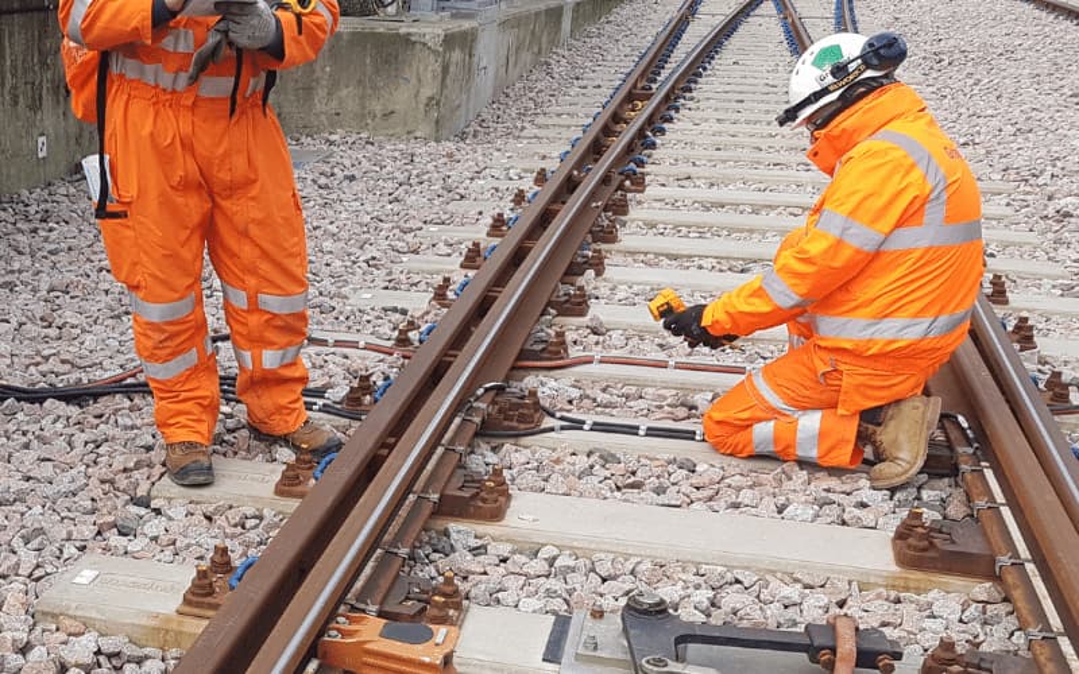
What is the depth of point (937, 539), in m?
3.139
